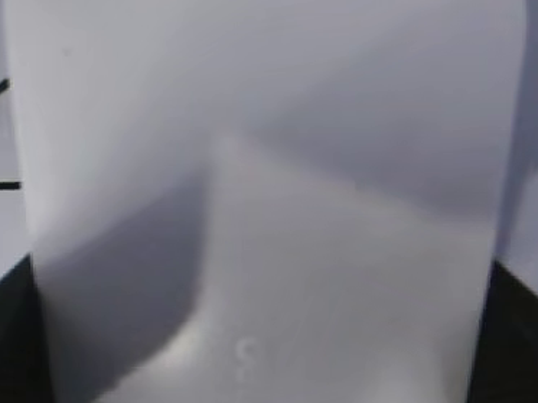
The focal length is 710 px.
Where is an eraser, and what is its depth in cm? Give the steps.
Position in the image: (263, 175)
Edges: (25, 198), (499, 198)
Size in pixels = 499 - 25 = 474 px
Actual size ≈ 6.1 cm
Distance = focal length · actual size / size in pixels = 710 · 6.1 / 474 = 9.1 cm
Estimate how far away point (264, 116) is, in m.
0.086
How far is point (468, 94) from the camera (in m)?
0.085
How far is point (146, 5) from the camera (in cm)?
8.2
